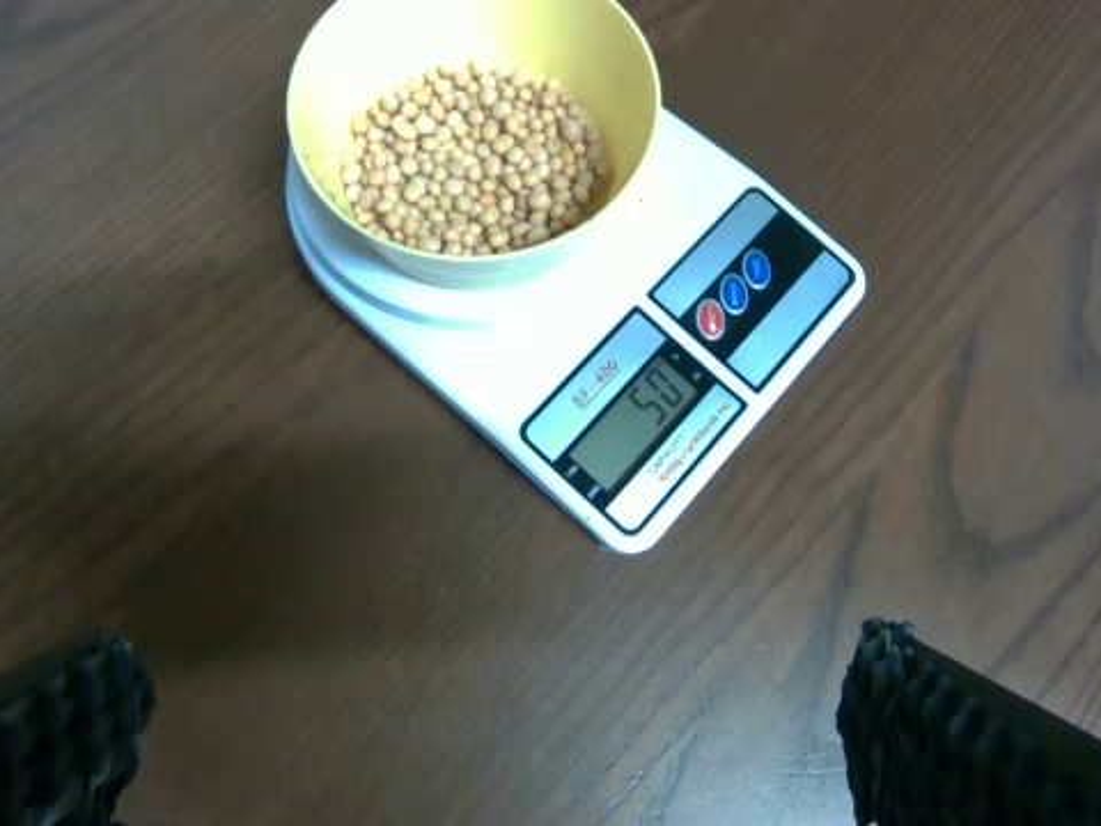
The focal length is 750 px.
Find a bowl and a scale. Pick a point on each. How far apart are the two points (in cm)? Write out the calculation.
Bowl: at (381, 42), depth ≈ 26.4 cm
Scale: at (620, 363), depth ≈ 27.2 cm
Offset in the image plane ≈ 14.3 cm
Depth offset = 27.2 − 26.4 = 0.8 cm
Straight-line distance = √(offset in the image plane² + depth offset²) = √(14.3² + 0.8²) = 14.3 cm
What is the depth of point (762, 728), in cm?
25.0
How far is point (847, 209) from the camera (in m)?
0.317
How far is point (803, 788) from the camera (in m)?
0.243
